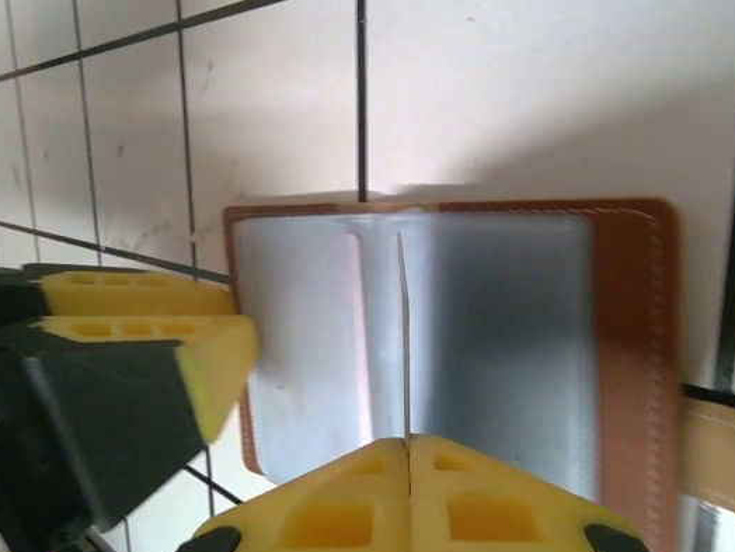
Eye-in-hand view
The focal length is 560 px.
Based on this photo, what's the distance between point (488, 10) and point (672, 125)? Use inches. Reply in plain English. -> The 3D distance between point (488, 10) and point (672, 125) comes to 2.0 in.
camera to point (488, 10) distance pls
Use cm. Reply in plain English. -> Point (488, 10) is at a depth of 12.9 cm.
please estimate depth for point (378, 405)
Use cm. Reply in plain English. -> Point (378, 405) lies at roughly 16.4 cm from the camera.
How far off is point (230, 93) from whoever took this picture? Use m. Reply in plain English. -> The estimated depth of point (230, 93) from the camera is 0.205 m.
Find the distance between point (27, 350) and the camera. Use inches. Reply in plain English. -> The range from the camera to point (27, 350) is 5.6 in.
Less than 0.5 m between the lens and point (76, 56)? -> yes
